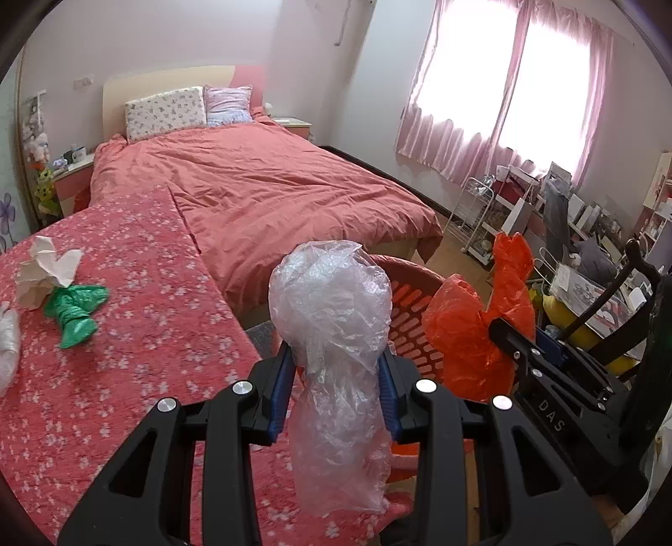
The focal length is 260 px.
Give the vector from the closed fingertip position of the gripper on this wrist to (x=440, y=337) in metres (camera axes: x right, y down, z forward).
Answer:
(0.069, 0.006, 0.026)

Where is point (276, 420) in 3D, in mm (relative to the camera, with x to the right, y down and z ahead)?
(-18, 45, 69)

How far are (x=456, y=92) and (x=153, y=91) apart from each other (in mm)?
2573

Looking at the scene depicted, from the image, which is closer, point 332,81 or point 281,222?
point 281,222

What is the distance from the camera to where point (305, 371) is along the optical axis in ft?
0.334

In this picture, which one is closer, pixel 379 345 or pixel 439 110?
pixel 379 345

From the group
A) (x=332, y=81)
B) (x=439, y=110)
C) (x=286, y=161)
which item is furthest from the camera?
(x=332, y=81)

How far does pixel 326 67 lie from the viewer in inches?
89.17

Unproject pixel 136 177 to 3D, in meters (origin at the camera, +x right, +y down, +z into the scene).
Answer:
(-0.963, -0.468, 0.916)

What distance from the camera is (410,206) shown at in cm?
112.5

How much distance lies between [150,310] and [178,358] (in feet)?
0.216

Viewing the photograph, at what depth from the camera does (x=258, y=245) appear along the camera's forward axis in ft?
2.262

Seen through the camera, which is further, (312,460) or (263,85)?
(263,85)

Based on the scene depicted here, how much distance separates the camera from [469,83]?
157.8 cm

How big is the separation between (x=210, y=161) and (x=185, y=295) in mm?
1228

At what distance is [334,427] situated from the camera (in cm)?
9.4

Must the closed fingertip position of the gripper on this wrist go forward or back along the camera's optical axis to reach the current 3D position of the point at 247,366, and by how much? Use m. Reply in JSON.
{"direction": "forward", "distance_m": 0.066}

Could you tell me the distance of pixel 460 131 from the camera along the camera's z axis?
184.1 cm

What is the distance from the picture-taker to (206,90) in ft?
5.098

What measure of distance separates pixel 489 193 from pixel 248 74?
2312mm

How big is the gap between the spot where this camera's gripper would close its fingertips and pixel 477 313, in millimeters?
105

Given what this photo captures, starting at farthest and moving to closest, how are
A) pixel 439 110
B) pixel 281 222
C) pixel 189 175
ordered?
pixel 439 110 → pixel 189 175 → pixel 281 222

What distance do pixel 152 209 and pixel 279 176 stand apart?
85.1 cm

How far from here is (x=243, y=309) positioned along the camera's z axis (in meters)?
0.639

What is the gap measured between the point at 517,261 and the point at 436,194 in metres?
2.426

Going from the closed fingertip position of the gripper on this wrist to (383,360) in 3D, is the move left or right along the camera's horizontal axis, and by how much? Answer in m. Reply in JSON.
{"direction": "right", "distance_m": 0.019}

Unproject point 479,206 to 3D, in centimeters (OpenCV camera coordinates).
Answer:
(125.4, -59.5, 195.5)
